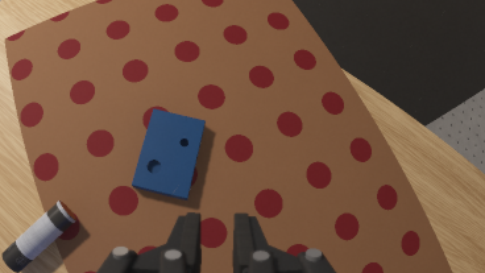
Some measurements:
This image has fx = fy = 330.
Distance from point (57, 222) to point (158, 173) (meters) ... 0.090 meters
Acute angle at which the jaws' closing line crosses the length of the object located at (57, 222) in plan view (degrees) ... 46 degrees
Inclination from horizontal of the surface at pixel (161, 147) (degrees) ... 0 degrees
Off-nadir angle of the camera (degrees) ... 22 degrees
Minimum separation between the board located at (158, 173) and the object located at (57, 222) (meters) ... 0.054 meters
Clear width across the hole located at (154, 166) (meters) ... 0.011 meters
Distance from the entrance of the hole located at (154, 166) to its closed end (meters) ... 0.005 meters
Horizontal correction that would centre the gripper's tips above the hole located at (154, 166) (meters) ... 0.069 meters
